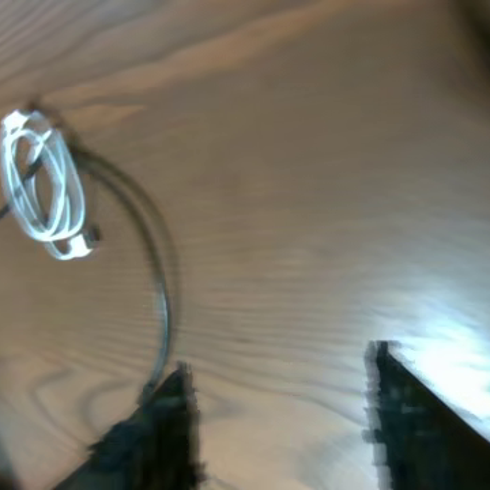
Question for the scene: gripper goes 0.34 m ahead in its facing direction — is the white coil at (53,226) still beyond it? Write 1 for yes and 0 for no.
0
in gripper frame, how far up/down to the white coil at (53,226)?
0.056 m down
